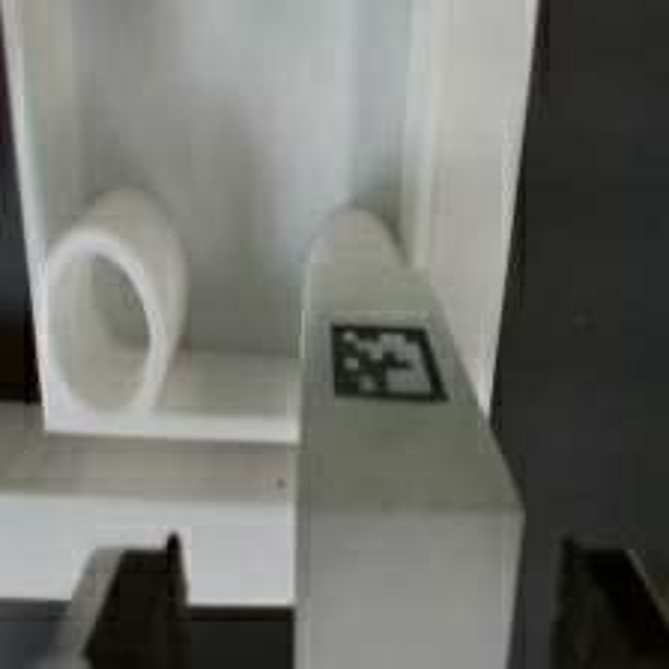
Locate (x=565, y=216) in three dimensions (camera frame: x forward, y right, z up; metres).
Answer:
(0.154, 0.074, 0.021)

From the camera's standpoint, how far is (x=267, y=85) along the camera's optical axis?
0.448ft

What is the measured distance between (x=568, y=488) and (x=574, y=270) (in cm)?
4.9

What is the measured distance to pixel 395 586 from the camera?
6.7 cm

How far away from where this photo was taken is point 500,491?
6.7cm

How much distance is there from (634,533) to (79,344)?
0.653 ft

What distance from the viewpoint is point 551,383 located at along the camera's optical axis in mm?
167

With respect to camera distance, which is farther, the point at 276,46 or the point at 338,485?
the point at 276,46

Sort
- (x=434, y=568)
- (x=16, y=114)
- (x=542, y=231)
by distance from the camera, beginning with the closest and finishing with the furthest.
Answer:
1. (x=434, y=568)
2. (x=16, y=114)
3. (x=542, y=231)

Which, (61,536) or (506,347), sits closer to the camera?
(61,536)

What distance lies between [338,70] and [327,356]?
2.54 inches

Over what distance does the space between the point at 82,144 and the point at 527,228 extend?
0.137m

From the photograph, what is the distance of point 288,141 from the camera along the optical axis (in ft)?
0.460

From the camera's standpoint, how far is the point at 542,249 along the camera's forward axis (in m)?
0.156

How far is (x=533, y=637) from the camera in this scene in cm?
19.3

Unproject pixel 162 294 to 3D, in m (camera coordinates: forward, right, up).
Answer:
(0.125, -0.047, 0.005)

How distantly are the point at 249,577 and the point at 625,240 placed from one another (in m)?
0.136

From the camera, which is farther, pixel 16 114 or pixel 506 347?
pixel 506 347

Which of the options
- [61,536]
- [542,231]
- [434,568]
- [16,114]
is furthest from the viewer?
[542,231]

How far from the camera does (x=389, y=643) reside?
68 millimetres

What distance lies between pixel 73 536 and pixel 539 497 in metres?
0.156

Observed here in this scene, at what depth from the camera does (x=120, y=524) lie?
0.438ft

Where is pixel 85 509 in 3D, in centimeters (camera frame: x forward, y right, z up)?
(13.2, -7.1, -2.8)
